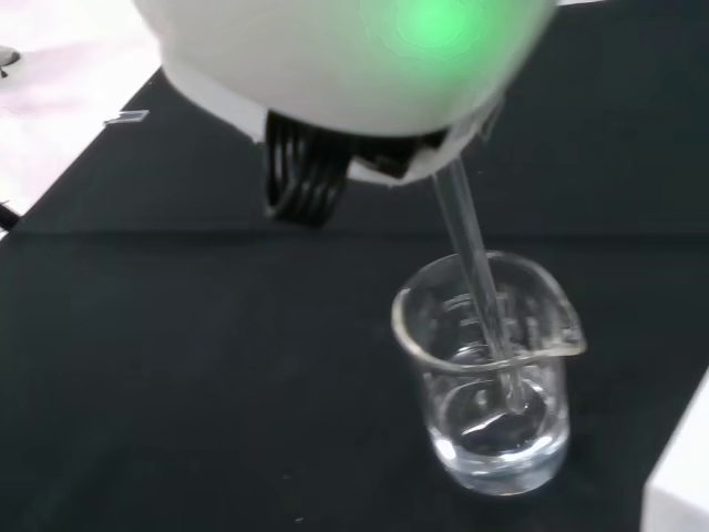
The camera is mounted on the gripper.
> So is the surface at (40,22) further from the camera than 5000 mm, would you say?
No.
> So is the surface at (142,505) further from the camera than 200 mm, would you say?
Yes.
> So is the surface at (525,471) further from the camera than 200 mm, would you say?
Yes.
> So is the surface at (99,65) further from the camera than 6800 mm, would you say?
No.
